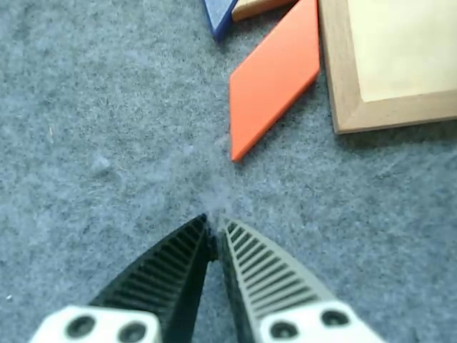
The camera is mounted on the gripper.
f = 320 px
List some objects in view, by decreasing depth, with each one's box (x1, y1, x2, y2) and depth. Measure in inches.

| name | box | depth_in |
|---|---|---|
| blue triangle block | [204, 0, 237, 41] | 5.2 |
| wooden block | [319, 0, 457, 133] | 5.0 |
| orange parallelogram block | [229, 0, 320, 161] | 5.0 |

